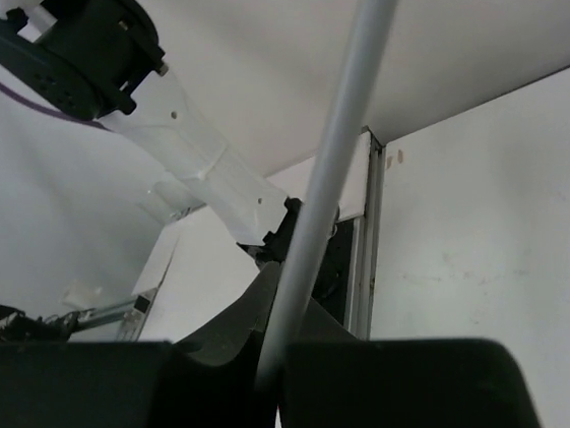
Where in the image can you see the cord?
[345, 123]

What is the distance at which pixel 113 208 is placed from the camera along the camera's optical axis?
1.038 meters

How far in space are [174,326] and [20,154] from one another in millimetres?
548

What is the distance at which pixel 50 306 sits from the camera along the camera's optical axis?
1.281 m

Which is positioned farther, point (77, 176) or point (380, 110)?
point (77, 176)

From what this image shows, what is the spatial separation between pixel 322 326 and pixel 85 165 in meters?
0.968

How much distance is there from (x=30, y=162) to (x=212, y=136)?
0.743 metres

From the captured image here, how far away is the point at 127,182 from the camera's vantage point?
961 mm

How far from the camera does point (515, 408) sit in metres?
0.030

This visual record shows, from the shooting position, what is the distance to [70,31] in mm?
297

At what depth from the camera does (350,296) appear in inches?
19.20

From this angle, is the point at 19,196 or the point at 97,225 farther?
the point at 97,225

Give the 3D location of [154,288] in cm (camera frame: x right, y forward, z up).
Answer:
(-27.4, 85.3, -15.7)

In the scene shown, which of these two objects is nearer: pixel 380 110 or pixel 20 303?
pixel 380 110

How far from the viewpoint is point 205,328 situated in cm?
8.8

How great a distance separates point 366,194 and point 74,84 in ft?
1.348

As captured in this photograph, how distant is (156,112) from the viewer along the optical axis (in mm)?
343

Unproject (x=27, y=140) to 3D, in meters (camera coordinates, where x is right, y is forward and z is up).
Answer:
(-0.555, 0.874, 0.158)
